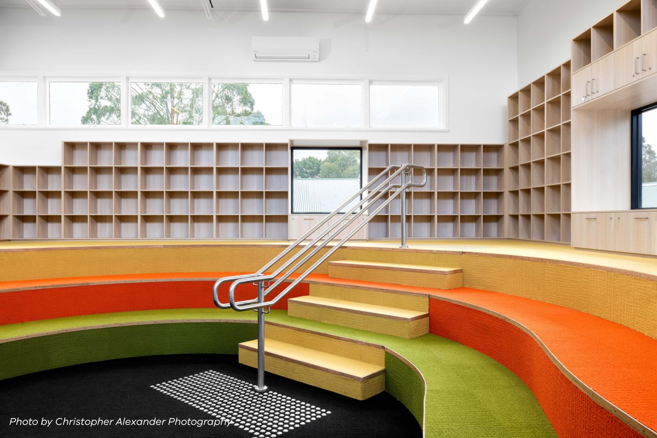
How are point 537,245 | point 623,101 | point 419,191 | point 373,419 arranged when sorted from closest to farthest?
point 373,419, point 623,101, point 537,245, point 419,191

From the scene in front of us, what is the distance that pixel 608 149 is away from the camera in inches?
195

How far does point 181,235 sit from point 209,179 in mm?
1019

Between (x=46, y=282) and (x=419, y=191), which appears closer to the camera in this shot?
(x=46, y=282)

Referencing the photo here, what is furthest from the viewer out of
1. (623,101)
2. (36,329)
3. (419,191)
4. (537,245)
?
(419,191)

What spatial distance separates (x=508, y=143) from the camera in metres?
7.14

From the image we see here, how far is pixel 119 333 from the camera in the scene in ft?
12.3

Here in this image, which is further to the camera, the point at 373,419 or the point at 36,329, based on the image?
the point at 36,329

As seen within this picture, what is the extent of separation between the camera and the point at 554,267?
2826mm

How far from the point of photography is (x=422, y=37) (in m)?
7.41

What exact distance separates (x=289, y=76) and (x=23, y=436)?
618cm

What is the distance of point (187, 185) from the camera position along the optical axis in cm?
717

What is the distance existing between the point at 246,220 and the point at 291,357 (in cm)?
441

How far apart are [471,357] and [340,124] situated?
214 inches

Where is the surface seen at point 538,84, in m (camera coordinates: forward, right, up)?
(6.32, 3.03, 1.94)

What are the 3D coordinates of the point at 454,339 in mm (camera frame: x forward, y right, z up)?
(2939, 845, -812)

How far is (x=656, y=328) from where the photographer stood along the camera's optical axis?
77.6 inches

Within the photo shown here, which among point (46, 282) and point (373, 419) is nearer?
point (373, 419)

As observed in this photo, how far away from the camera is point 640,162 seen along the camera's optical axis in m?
4.88

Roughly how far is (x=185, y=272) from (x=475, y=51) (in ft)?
19.5

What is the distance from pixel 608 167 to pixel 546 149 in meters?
1.05

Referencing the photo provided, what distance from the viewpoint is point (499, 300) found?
296 centimetres

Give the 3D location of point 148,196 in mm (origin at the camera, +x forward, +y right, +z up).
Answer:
(7109, -2924, 361)
